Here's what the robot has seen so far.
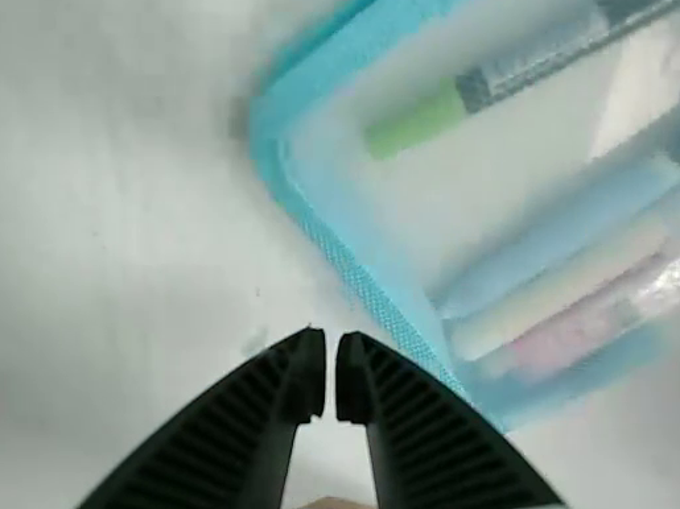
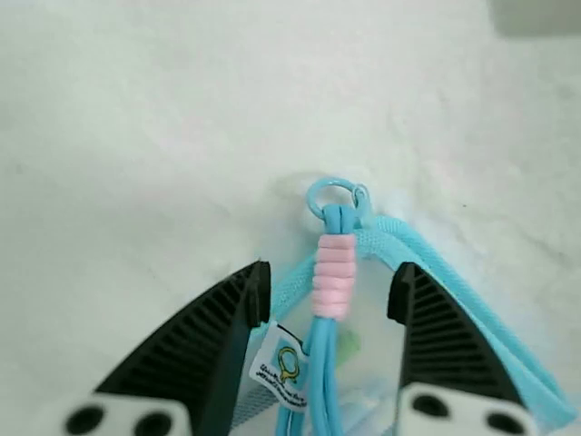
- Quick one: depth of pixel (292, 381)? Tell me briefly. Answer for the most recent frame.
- I'd say 157 mm.
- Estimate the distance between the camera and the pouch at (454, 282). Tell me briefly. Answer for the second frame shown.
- Its depth is about 169 mm.
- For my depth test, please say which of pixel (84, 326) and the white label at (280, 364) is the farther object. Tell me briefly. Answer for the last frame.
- Probably pixel (84, 326).
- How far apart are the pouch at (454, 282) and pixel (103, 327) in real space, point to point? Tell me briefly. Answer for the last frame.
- My estimate is 170 mm.
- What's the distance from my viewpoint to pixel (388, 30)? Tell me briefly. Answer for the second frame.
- About 164 mm.
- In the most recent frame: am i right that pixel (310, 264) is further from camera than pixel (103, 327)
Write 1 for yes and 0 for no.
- 0
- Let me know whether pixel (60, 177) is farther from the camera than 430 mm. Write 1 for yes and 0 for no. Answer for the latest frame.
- 0
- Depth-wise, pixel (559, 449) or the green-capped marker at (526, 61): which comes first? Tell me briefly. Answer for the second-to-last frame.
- That would be the green-capped marker at (526, 61).
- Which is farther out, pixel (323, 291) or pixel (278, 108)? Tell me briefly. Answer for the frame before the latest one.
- Looks like pixel (323, 291).
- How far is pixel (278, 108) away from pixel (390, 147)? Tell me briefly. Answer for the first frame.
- Straight line: 34 mm.
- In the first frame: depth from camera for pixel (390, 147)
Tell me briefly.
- Depth: 174 mm.
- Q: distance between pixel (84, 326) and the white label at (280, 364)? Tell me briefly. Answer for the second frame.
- My estimate is 115 mm.
